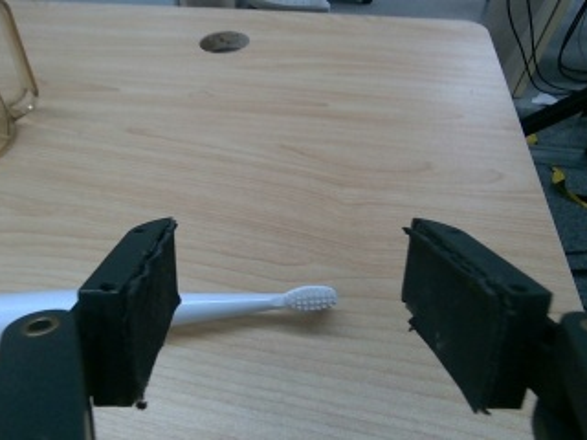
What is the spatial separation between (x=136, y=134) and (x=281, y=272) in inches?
6.32

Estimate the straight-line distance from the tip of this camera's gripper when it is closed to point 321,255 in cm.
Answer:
10.2

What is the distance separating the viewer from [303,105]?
310 mm

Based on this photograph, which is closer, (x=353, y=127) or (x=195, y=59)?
(x=353, y=127)

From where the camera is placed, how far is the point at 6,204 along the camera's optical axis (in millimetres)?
232

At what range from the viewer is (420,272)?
0.322ft

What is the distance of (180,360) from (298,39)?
0.328 meters

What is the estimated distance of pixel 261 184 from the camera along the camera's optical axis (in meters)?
0.249

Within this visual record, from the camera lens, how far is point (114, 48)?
1.236 ft

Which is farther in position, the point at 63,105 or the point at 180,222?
the point at 63,105

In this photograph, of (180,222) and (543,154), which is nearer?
(180,222)

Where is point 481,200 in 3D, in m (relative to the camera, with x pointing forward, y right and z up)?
(0.243, 0.109, 0.011)

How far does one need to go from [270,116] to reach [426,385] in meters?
0.209

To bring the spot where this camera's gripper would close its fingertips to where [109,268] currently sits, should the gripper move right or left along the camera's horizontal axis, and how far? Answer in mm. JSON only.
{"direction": "left", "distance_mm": 33}

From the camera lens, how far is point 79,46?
0.381 m

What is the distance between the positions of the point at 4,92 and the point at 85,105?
8.4 centimetres

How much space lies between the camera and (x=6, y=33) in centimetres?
25.9

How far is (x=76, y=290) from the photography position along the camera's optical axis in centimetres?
19.2

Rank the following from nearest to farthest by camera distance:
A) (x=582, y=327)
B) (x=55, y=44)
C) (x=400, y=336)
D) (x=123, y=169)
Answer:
(x=582, y=327) < (x=400, y=336) < (x=123, y=169) < (x=55, y=44)

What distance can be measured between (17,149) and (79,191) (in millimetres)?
77

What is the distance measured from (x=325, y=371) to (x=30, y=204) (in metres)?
0.201

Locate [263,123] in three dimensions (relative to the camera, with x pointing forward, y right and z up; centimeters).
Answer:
(29.3, -2.3, 7.1)

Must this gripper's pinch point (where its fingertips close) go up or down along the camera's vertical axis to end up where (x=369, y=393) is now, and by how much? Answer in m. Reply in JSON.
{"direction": "down", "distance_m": 0.062}

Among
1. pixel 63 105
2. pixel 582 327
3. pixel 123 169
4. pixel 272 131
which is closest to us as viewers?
pixel 582 327

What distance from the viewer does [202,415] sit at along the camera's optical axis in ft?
0.513

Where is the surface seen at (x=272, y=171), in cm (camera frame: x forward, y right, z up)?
(25.7, -1.4, 3.1)

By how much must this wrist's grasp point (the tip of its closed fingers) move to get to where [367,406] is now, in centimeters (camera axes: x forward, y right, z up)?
(5.0, 3.1, -6.6)
